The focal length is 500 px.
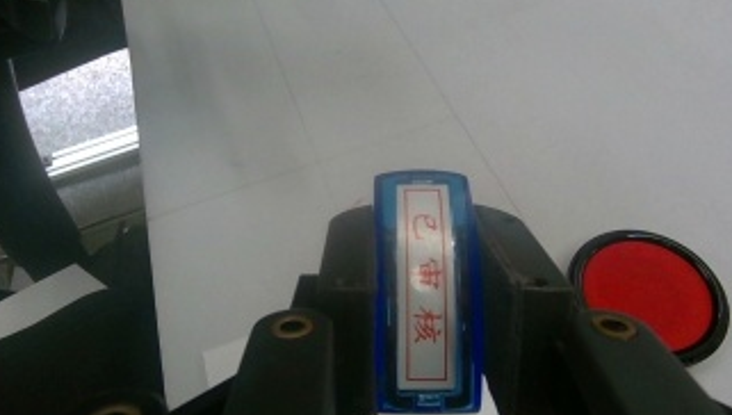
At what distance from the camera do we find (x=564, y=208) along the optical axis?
0.876ft

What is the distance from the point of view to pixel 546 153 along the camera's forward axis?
0.290 metres

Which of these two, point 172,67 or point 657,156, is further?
point 172,67

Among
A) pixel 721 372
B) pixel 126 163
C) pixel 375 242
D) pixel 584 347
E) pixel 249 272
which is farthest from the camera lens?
pixel 126 163

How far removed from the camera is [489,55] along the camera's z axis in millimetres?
344

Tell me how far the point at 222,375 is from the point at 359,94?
0.196m

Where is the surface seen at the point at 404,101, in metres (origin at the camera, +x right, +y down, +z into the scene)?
(0.026, -0.070, 0.328)

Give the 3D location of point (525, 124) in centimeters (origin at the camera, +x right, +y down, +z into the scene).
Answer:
(9.9, -5.1, 30.5)

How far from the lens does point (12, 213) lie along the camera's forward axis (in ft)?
1.410

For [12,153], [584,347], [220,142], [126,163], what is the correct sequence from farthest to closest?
[126,163] > [12,153] > [220,142] > [584,347]

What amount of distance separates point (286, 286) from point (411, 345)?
7.36 inches

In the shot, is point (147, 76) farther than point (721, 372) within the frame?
Yes

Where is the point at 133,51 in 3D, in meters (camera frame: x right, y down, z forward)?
(-0.181, -0.122, 0.393)

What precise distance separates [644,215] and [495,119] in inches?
4.04

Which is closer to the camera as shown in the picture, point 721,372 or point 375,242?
point 375,242

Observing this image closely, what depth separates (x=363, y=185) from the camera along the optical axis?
291mm

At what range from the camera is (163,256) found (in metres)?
0.281

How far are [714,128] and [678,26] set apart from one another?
96mm

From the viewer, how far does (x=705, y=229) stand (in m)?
0.250

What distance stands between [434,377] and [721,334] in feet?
0.629

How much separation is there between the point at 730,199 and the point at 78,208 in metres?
1.341

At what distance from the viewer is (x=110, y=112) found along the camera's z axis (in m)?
1.429

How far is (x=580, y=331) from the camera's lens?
0.068m
